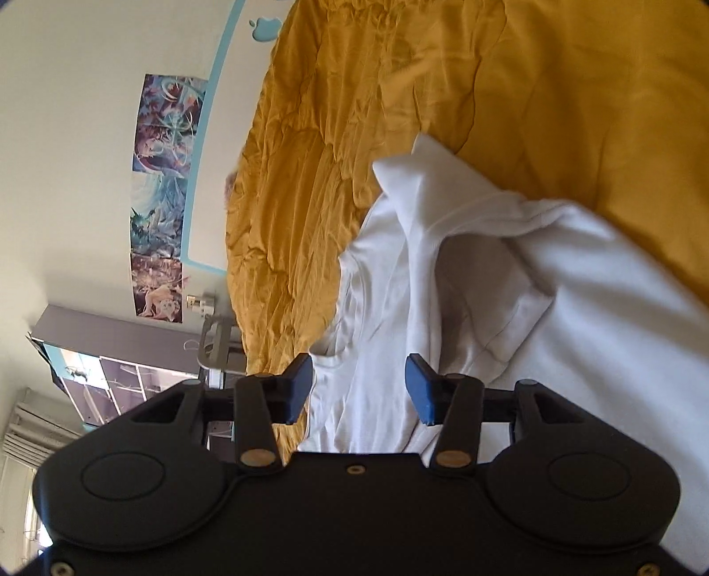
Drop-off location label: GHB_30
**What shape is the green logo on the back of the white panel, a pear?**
Not a pear, a blue apple

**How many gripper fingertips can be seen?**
Two gripper fingertips can be seen.

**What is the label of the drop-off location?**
GHB_30

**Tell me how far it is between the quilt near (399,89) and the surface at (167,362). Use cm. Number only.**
159.6

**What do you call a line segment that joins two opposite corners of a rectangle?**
It is called a diagonal.

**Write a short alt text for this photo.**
A black gripper faces a crumpled white garment lying by a mustard quilt in a room with colourful pictures on the wall.

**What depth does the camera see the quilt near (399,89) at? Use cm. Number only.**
38.6

